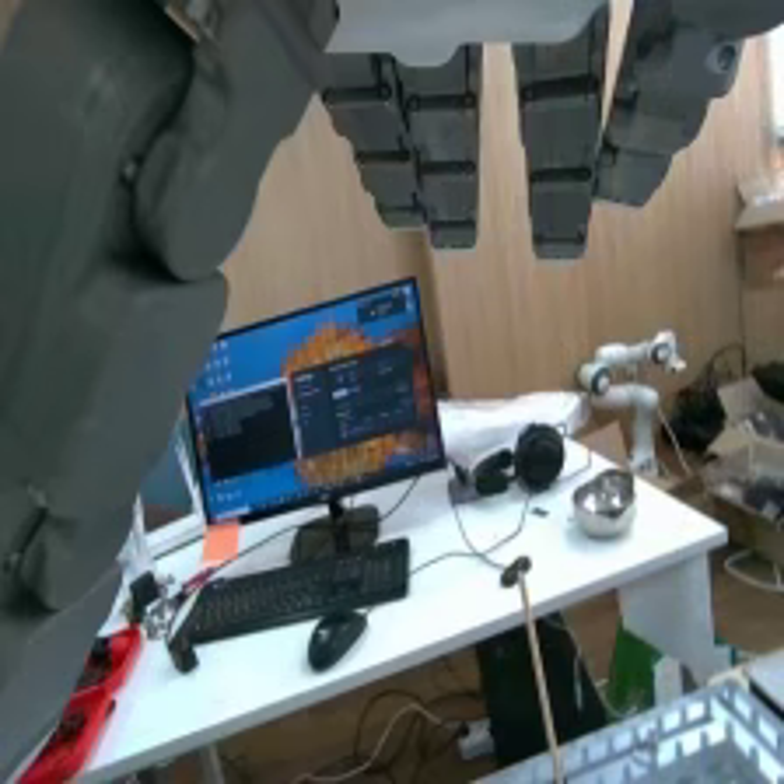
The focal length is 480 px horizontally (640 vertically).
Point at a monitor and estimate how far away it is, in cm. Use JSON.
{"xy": [334, 400], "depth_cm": 105.4}
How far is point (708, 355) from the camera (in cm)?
294.4
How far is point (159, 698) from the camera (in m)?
0.763
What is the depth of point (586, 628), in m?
1.818
